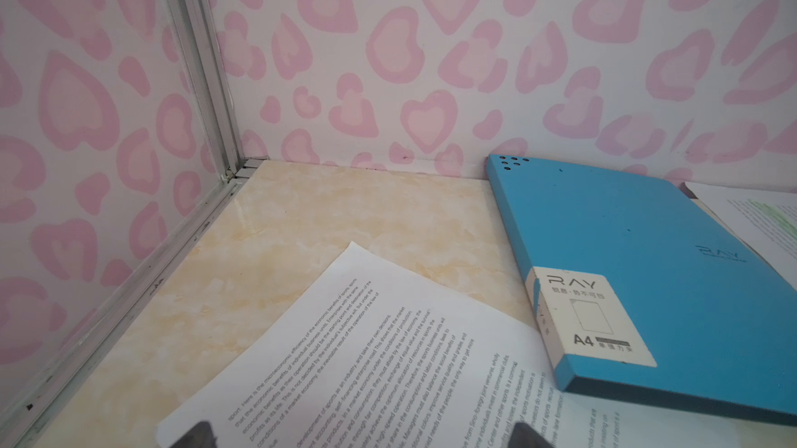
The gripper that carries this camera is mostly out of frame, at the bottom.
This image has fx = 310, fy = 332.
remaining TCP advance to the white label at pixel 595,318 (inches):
4.7
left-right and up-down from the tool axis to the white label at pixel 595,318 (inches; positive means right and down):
(+6.9, +1.8)
